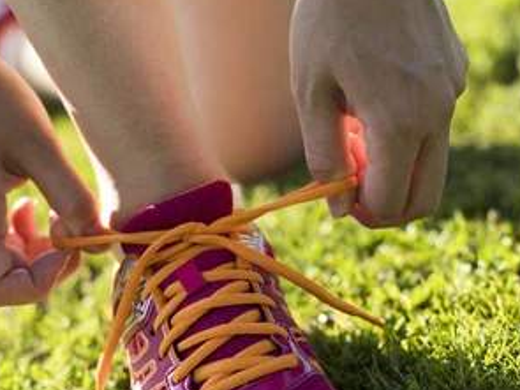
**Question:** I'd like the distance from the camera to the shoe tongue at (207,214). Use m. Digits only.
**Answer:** 0.74

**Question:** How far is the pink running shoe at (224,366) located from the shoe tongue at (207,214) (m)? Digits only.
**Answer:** 0.09

